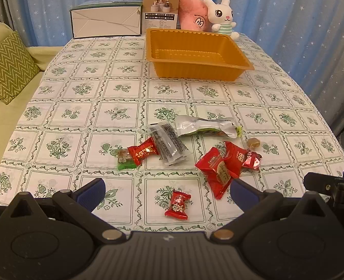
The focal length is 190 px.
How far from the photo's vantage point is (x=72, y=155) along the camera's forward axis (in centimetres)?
29.8

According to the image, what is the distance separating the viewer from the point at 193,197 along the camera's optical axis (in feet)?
0.908

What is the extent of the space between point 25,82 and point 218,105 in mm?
1180

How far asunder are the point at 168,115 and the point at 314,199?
1.078ft

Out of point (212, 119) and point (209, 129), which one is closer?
point (209, 129)

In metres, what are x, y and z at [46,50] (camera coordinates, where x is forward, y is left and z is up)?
(0.932, 0.802, 0.564)

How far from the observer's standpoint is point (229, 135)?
34.1cm

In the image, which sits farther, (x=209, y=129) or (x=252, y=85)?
(x=252, y=85)

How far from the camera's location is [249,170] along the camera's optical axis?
315 mm

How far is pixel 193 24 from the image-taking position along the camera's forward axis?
0.625m

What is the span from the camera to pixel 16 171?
0.838ft

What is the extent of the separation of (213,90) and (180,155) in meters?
0.228

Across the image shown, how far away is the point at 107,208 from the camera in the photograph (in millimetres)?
250

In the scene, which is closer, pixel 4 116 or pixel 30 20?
pixel 4 116

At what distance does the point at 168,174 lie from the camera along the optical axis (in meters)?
0.298

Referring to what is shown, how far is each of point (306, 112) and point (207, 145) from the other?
13.84 inches

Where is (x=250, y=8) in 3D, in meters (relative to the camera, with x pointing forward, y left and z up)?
(0.740, -0.402, 0.663)

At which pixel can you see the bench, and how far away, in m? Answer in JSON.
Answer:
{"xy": [75, 114], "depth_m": 0.357}
